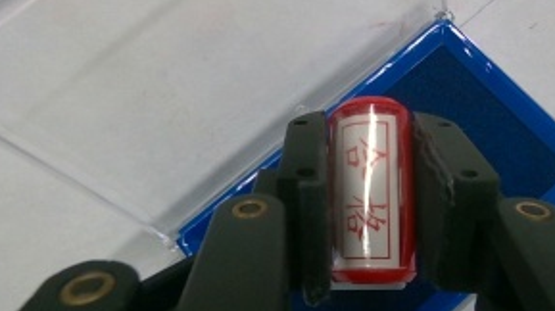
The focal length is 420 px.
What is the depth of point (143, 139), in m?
0.175
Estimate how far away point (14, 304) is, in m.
0.164
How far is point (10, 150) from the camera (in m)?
0.178
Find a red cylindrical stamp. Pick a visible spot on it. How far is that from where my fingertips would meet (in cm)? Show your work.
Where the fingertips would meet: at (358, 170), depth ≈ 10.8 cm
Red cylindrical stamp: at (369, 123), depth ≈ 10.6 cm
Ahead = object depth - fingertip depth = 10.6 - 10.8 = -0.2 cm
Right of the fingertips ≈ 0.3 cm
Down from the fingertips ≈ -1.2 cm
Total distance = √(ahead² + right² + down²) = √((-0.2)² + 0.3² + (-1.2)²) = 1.3 cm
